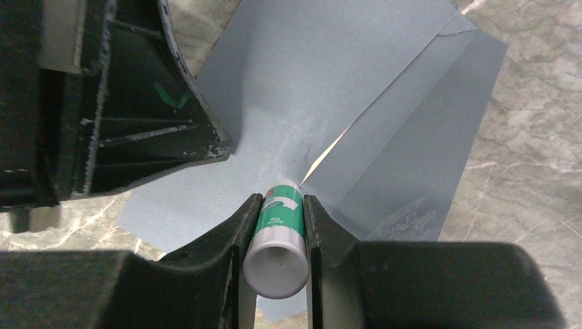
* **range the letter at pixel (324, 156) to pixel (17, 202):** 13.7 cm
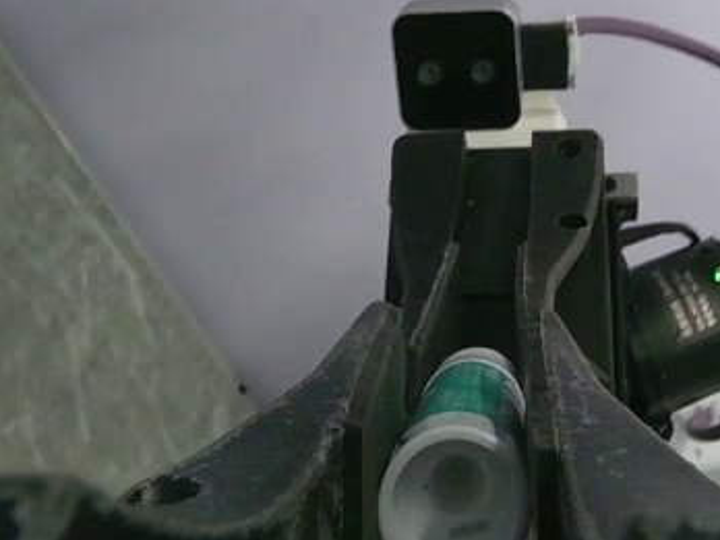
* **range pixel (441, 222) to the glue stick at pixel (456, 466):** 13.8 cm
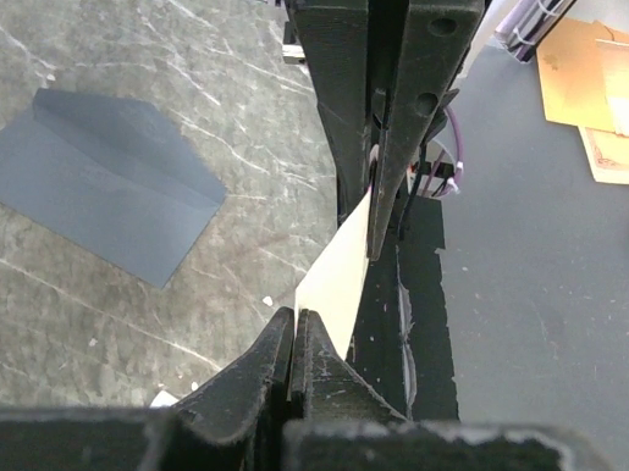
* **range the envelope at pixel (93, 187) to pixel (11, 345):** 16.8 cm
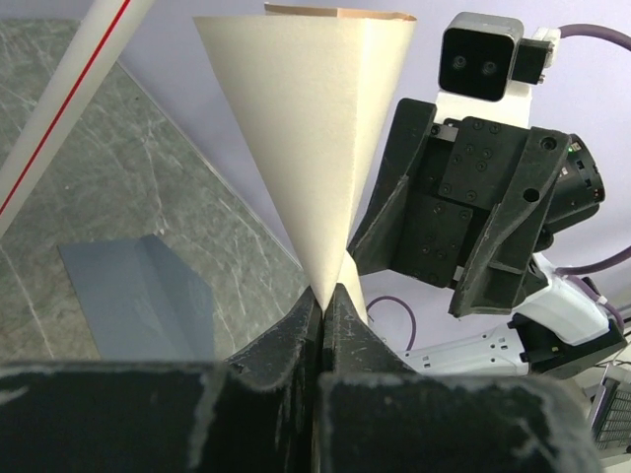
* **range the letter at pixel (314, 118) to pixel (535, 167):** 15.2 cm
